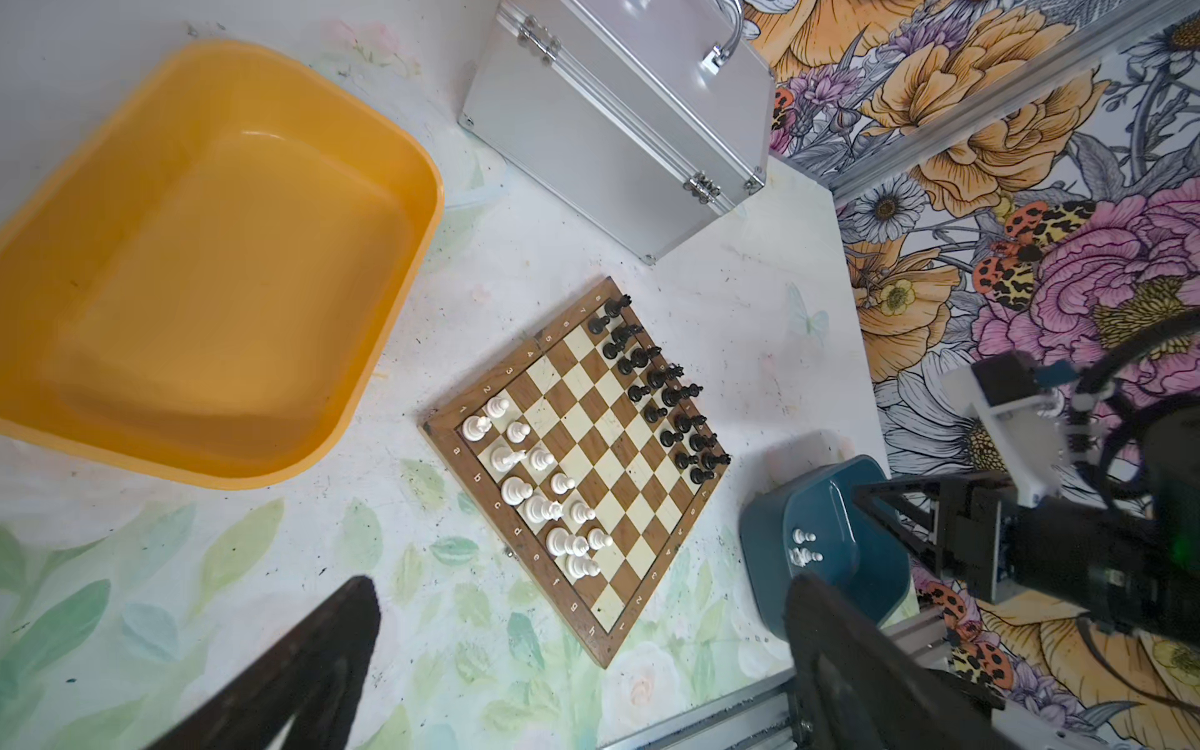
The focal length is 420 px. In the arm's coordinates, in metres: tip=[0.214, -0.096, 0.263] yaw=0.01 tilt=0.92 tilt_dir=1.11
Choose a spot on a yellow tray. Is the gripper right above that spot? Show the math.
Yellow tray: at (214, 260)
Where the gripper would land: (398, 541)
Offset right in the image ≈ -0.136 m
Offset up in the image ≈ 0.167 m
Image right, in the arm's axes = (cos(yaw), sin(yaw)) = (cos(0.01), sin(0.01)) = (1.000, 0.010)
Image up, in the arm's axes = (-sin(yaw), cos(yaw)) = (-0.010, 1.000)
Move = offset right × image right + offset up × image up = -0.136 × (1.000, 0.010) + 0.167 × (-0.010, 1.000) = (-0.138, 0.166) m
Target = tip + move = (0.214, -0.096) + (-0.138, 0.166) = (0.076, 0.070) m
Length of the move = √((-0.138)² + 0.166²) = 0.216 m
Lined up (within 0.02 m)? 0.216 ≥ 0.02, so no
